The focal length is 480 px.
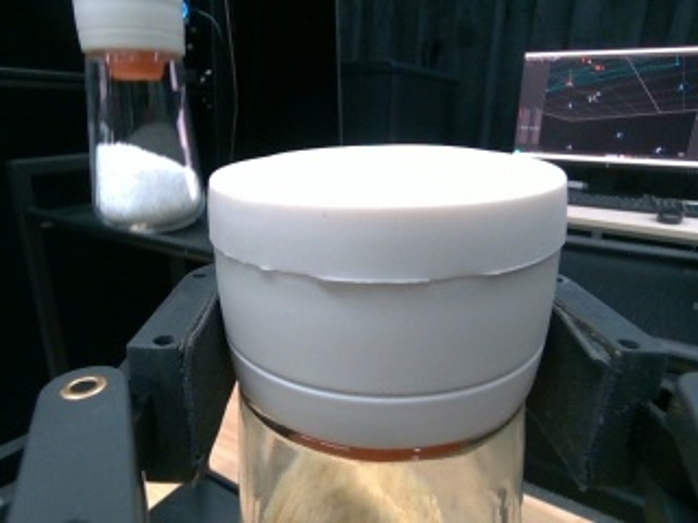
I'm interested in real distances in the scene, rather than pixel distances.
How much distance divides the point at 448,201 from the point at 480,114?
97.36 inches

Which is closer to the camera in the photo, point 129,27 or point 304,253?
point 304,253

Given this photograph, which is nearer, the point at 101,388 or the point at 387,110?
the point at 101,388

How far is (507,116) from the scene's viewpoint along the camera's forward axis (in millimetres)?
2289

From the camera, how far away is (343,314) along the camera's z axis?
6.3 centimetres

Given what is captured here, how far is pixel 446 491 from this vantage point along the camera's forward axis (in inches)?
2.92

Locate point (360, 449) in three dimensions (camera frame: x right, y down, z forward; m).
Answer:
(0.002, 0.028, 0.071)

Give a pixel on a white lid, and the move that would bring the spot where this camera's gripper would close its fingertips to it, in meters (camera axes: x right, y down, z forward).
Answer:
(389,247), offset (0.001, -0.008, -0.053)

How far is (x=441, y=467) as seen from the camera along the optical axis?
0.239 ft

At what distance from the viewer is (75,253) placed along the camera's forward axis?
1028mm

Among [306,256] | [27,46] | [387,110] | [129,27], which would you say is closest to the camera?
[306,256]

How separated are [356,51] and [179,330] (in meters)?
2.719

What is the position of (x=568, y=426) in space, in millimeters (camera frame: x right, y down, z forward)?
(36, 27, 79)

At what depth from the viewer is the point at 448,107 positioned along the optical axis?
7.425 feet

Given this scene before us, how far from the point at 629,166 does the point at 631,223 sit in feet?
2.548

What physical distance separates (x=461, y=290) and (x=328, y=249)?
0.060 ft

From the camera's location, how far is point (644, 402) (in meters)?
0.071

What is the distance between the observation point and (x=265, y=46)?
1.211 meters
